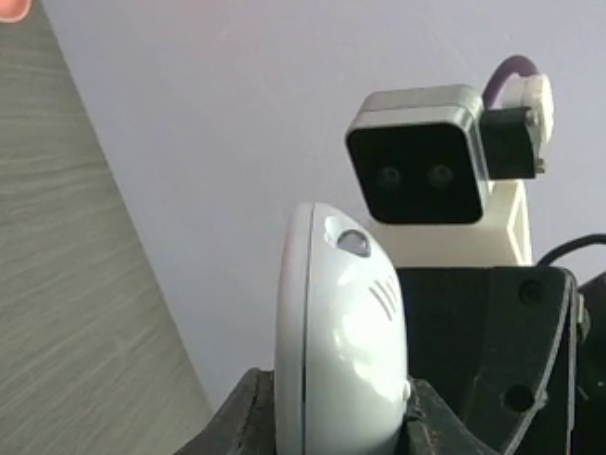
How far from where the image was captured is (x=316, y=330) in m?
0.101

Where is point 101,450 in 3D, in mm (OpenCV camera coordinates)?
(-132, 147, 479)

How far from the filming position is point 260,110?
0.693m

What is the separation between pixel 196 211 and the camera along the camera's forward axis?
2.326 feet

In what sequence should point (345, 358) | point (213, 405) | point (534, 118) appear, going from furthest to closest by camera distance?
point (213, 405) > point (534, 118) > point (345, 358)

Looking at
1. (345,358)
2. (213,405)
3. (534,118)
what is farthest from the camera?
(213,405)

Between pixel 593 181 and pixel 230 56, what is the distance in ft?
1.168

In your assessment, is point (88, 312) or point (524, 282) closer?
point (524, 282)

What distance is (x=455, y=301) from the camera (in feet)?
0.725

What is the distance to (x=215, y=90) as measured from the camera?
694 millimetres

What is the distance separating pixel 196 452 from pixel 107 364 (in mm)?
457

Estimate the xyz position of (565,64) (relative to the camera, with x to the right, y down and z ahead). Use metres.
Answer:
(0.239, -0.147, 0.663)

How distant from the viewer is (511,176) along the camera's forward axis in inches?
9.31

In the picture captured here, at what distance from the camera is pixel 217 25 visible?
68.7cm

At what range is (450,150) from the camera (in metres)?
0.227

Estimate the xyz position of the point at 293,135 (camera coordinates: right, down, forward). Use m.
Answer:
(-0.007, -0.084, 0.693)

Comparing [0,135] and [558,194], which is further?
[558,194]

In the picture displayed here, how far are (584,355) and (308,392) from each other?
20.3 centimetres

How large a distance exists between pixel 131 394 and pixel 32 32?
12.10 inches

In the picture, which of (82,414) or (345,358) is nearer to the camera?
(345,358)

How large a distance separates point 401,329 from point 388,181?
5.17 inches

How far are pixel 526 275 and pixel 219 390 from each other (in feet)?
1.845

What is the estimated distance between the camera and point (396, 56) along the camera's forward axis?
67.6cm
